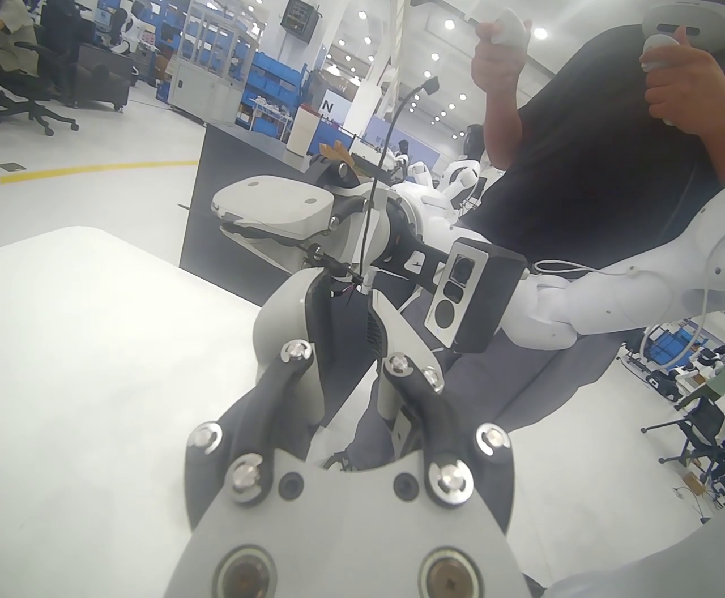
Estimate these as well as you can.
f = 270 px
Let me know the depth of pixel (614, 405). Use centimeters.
298.4
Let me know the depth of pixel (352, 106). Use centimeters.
585.5
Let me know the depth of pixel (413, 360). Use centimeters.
9.5
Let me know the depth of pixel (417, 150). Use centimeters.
591.5
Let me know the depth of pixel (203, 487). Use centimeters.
5.7
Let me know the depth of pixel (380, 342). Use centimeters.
10.6
